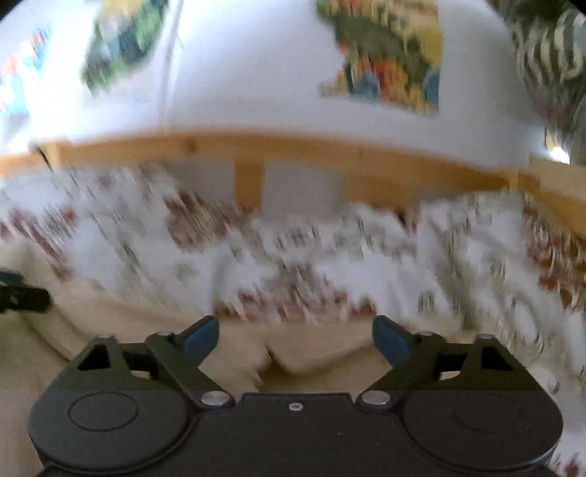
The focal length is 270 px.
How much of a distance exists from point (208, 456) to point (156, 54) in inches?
26.10

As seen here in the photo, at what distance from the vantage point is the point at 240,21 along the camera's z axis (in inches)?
15.47

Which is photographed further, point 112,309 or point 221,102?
point 221,102

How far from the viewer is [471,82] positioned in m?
0.400

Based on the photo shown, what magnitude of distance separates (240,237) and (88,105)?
1.792 feet

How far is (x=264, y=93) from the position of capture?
449 millimetres

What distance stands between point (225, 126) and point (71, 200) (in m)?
0.311

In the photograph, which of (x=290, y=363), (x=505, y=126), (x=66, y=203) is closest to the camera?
(x=290, y=363)

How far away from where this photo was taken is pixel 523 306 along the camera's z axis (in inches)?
7.49

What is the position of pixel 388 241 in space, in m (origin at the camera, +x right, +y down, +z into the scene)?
(0.115, -0.013, 0.326)

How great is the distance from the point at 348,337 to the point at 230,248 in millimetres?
194

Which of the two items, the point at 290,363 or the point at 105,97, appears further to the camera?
the point at 105,97

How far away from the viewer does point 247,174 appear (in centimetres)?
44.6

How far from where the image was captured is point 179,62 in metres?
0.424

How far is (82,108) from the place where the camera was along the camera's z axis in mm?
446

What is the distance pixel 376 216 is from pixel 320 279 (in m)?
0.153

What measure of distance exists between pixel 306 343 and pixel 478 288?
0.558 ft

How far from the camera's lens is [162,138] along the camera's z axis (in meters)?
0.426

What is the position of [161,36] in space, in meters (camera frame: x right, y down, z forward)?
(-0.292, -0.471, 0.398)

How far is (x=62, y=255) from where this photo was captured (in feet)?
0.895

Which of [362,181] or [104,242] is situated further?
[362,181]

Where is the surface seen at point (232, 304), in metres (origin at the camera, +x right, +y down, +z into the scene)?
(-0.061, 0.050, 0.254)

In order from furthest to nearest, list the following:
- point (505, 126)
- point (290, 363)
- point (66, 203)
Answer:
point (505, 126)
point (66, 203)
point (290, 363)
